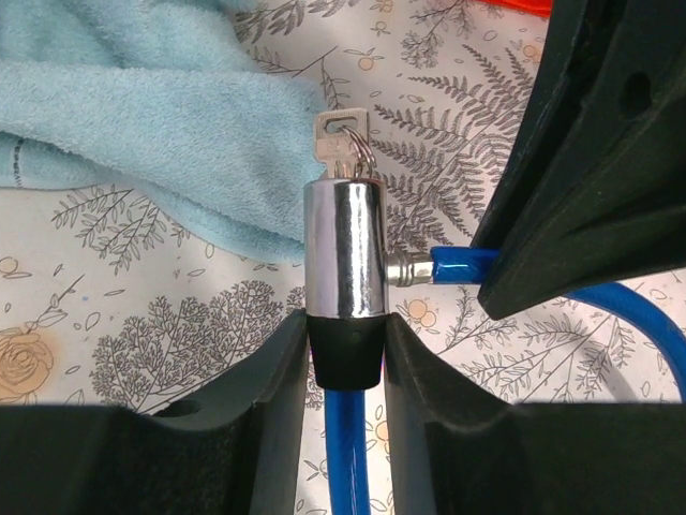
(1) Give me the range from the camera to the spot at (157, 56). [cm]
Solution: 20.7 cm
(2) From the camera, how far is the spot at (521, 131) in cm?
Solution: 13.4 cm
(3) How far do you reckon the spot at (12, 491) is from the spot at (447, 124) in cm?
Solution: 25.9 cm
